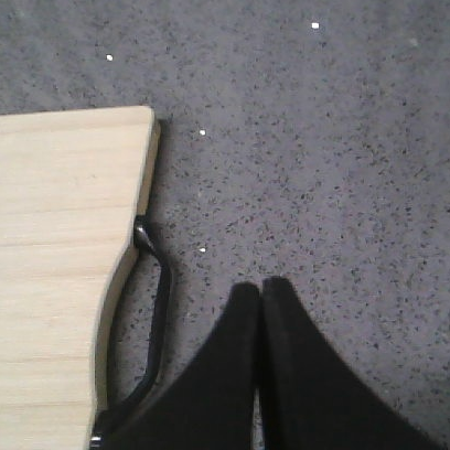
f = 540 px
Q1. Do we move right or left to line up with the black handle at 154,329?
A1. left

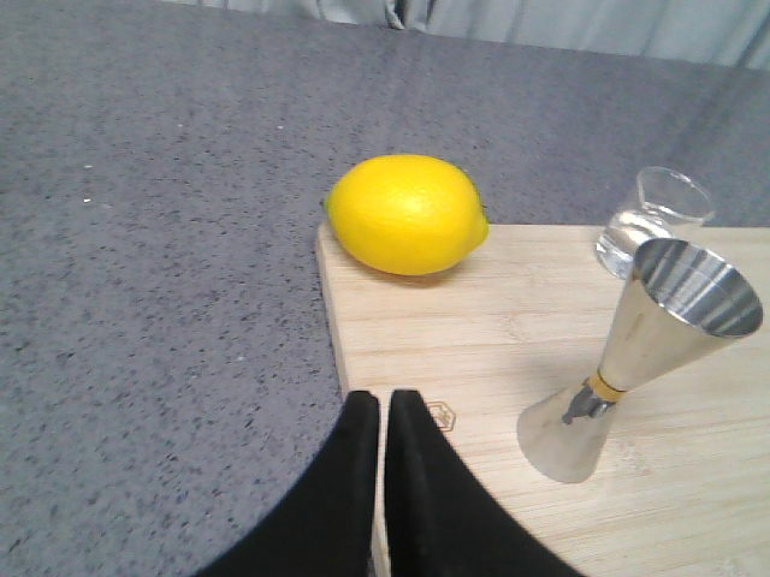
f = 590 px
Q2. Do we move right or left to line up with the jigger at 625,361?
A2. right

